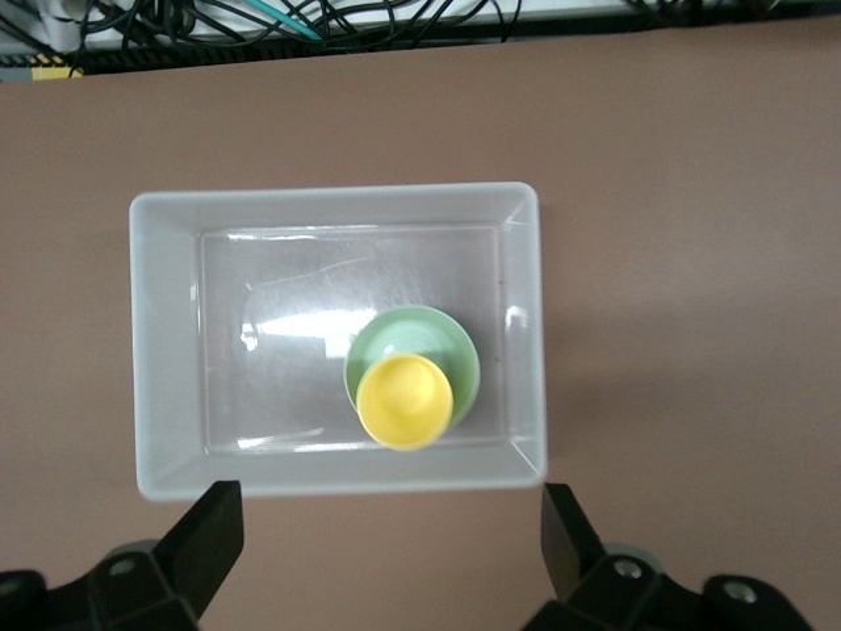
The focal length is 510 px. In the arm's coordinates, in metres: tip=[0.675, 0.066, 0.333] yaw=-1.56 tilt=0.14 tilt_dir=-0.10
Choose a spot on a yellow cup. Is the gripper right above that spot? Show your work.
Yellow cup: pixel (404, 395)
Spot straight below the gripper: (408, 411)
Error right in the image ~ -0.004 m
Error up in the image ~ 0.014 m
Image right, in the arm's axes = (cos(yaw), sin(yaw)) = (cos(-1.56), sin(-1.56)) = (0.011, -1.000)
Image up, in the arm's axes = (-sin(yaw), cos(yaw)) = (1.000, 0.011)
Move = error right * image right + error up * image up = -0.004 * (0.011, -1.000) + 0.014 * (1.000, 0.011) = (0.014, 0.004) m
New position = tip + move = (0.675, 0.066) + (0.014, 0.004) = (0.689, 0.070) m
Distance to move = sqrt(0.014**2 + 0.004**2) = 0.015 m
Lined up (within 0.02 m)? 0.015 < 0.02, so yes
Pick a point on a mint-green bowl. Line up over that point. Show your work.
Mint-green bowl: pixel (415, 329)
Spot straight below the gripper: (408, 411)
Error right in the image ~ 0.007 m
Error up in the image ~ 0.071 m
Image right, in the arm's axes = (cos(yaw), sin(yaw)) = (cos(-1.56), sin(-1.56)) = (0.011, -1.000)
Image up, in the arm's axes = (-sin(yaw), cos(yaw)) = (1.000, 0.011)
Move = error right * image right + error up * image up = 0.007 * (0.011, -1.000) + 0.071 * (1.000, 0.011) = (0.071, -0.006) m
New position = tip + move = (0.675, 0.066) + (0.071, -0.006) = (0.746, 0.060) m
Distance to move = sqrt(0.071**2 + (-0.006)**2) = 0.071 m
Already lined up (within 0.02 m)? 0.071 >= 0.02, so no
